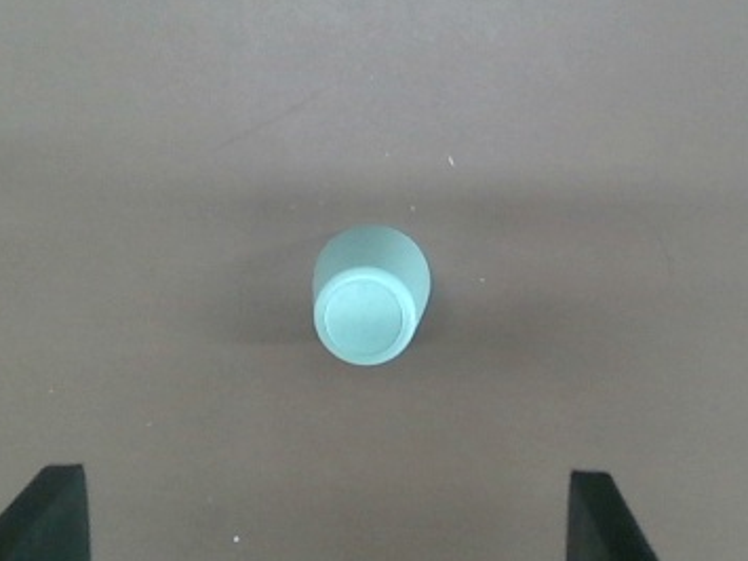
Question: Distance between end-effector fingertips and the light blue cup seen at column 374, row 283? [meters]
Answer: 0.28 metres.

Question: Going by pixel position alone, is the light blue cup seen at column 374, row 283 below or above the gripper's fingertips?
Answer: Above.

